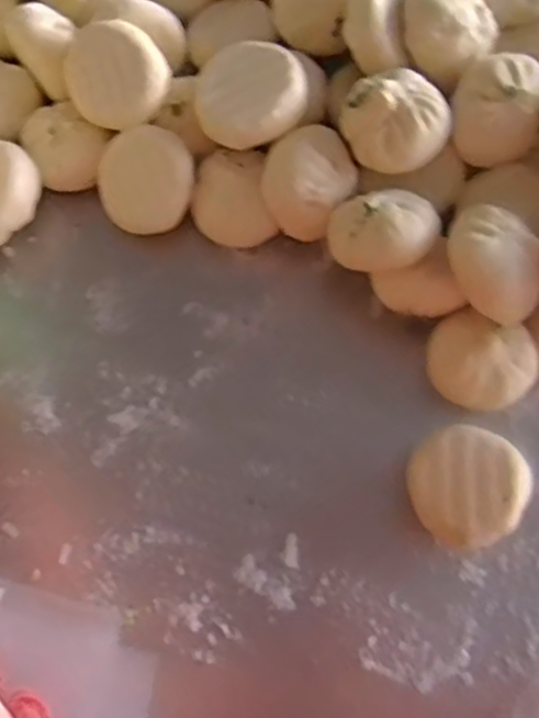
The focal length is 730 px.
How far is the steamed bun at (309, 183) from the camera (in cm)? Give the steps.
Edges: (309, 125), (309, 242)
True size ≈ 8.7 cm
Apparent size = 242 − 125 = 117 px
Depth = focal length × true size ÷ apparent size = 730 × 8.7 ÷ 117 = 54.3 cm
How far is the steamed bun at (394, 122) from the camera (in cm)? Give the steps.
Edges: (337, 123), (452, 123)
True size ≈ 8.1 cm
Apparent size = 452 − 337 = 115 px
Depth = focal length × true size ÷ apparent size = 730 × 8.1 ÷ 115 = 51.4 cm
